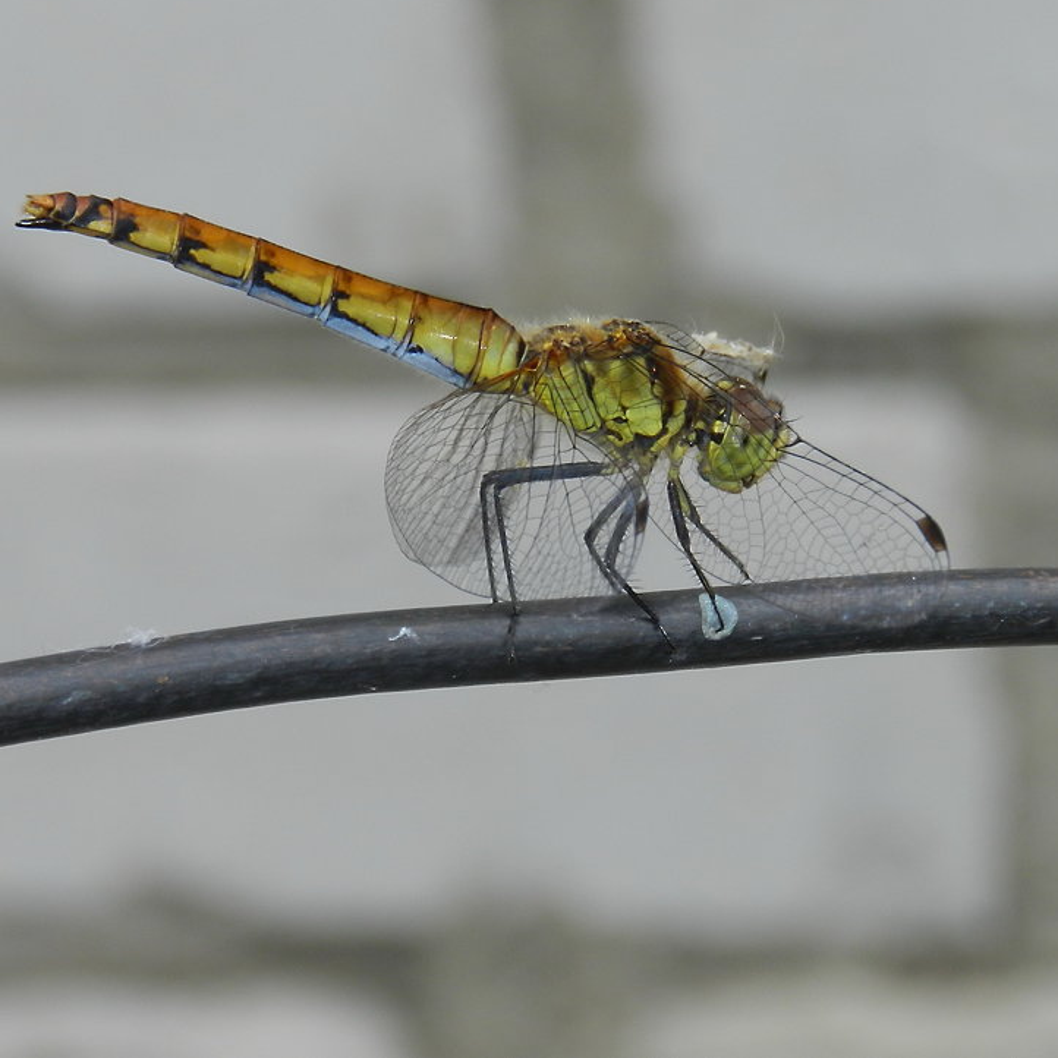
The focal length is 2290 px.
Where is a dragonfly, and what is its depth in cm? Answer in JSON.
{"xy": [561, 437], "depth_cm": 10.2}
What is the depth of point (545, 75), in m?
0.12
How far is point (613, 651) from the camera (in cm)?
7.3
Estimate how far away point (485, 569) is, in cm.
9.9
